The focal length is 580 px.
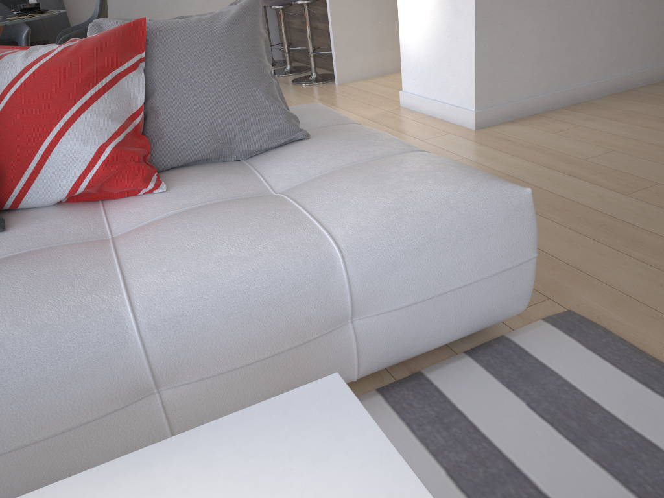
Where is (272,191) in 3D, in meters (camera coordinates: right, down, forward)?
(-0.15, -0.15, 1.49)

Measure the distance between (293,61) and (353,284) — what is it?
5.11 meters

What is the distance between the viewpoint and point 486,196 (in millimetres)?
1290

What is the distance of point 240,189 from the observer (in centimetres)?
149

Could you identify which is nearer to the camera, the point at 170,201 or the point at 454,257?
the point at 454,257

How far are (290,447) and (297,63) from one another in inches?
217

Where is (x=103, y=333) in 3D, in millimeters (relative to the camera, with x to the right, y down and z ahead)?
(-401, 149, 1010)

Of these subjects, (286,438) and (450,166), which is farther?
(450,166)

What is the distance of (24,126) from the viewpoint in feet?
4.62

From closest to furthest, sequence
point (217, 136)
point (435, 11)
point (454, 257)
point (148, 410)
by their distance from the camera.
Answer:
point (148, 410), point (454, 257), point (217, 136), point (435, 11)

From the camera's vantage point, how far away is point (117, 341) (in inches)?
40.0

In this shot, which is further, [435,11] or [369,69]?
[369,69]

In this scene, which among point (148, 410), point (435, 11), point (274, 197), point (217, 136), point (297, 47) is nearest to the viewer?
point (148, 410)

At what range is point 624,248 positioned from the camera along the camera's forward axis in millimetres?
1825

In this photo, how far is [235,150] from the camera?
5.53 feet

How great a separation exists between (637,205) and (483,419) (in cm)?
127

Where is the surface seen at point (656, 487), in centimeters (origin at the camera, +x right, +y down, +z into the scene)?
(59, 43, 104)

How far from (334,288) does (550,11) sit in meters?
2.58

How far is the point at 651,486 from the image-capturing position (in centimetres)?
104

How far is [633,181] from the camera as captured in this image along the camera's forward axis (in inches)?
89.6

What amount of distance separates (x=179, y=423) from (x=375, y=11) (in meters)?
4.06

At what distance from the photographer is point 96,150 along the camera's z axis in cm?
143

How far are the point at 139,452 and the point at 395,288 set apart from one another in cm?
68
